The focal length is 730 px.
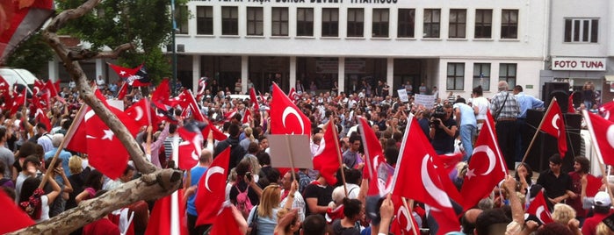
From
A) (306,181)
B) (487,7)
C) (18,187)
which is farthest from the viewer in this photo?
(487,7)

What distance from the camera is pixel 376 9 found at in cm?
4538

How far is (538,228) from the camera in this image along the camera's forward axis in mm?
5023

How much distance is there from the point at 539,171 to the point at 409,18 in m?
32.9

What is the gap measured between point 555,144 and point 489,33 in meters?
33.5

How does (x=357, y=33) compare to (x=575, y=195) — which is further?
(x=357, y=33)

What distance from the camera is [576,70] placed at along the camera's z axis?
4425 cm

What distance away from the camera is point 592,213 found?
7.19 meters

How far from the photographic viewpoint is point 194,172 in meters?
8.35

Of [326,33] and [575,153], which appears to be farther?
[326,33]

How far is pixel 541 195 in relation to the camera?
6812mm

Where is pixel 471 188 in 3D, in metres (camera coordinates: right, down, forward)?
(1.60, 0.70, 7.14)

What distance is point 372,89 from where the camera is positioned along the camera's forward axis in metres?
48.2

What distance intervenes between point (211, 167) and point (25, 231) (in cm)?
410

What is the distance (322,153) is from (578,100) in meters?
13.6

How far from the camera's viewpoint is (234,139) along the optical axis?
38.4 feet

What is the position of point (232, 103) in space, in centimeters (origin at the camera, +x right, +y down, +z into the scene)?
(-253, -46, 2483)

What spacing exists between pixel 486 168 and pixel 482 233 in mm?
2366

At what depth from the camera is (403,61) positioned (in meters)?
49.0

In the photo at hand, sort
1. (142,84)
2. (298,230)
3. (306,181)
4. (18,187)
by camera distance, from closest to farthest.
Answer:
1. (298,230)
2. (18,187)
3. (306,181)
4. (142,84)

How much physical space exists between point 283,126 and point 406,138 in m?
3.46

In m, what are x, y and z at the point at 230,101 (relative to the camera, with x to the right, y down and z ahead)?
(-2.72, -0.58, 26.09)

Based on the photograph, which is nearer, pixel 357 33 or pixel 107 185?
pixel 107 185
